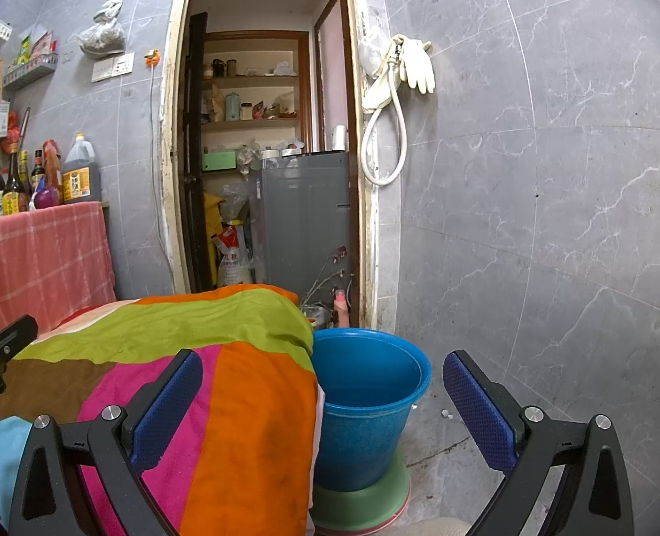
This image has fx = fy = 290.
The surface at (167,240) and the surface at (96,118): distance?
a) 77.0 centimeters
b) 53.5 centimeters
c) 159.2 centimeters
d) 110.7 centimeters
b)

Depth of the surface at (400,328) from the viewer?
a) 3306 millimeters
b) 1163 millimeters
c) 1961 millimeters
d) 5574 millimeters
b)

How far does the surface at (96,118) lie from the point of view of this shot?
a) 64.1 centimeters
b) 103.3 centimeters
a)

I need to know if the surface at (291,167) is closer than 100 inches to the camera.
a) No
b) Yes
b)

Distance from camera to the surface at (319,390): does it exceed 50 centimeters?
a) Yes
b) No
b)

